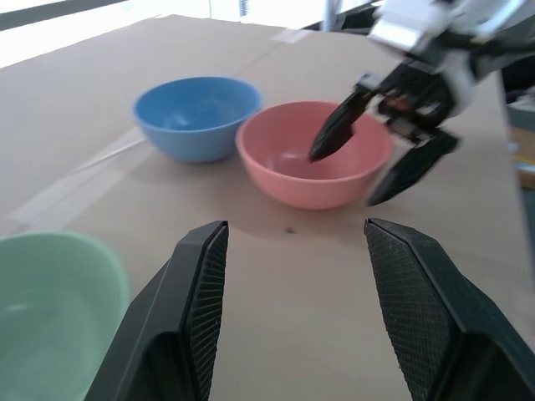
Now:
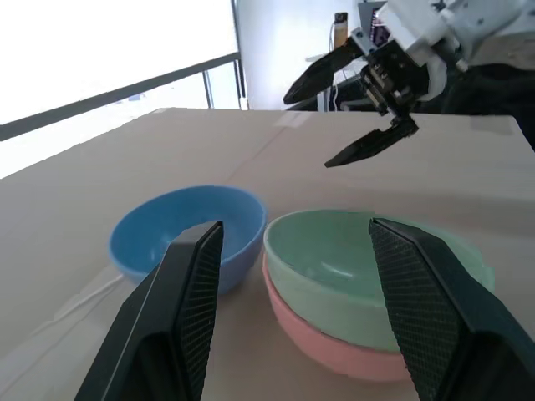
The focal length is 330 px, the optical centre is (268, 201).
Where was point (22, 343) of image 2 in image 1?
[60, 181]
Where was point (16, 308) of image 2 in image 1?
[50, 159]
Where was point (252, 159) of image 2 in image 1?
[249, 66]
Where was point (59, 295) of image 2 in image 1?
[84, 153]
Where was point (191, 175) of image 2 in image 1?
[192, 74]
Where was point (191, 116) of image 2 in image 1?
[192, 24]
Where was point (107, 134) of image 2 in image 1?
[108, 34]
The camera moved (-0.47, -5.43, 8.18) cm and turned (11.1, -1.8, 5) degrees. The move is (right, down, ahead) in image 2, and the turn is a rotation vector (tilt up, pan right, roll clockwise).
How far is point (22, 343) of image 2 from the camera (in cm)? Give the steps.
Match in image 1: (60, 181)
Lens distortion: too large to triangulate
Depth: about 27.0 cm
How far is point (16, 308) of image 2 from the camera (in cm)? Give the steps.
Match in image 1: (50, 159)
Lens distortion: too large to triangulate
Depth: about 30.4 cm
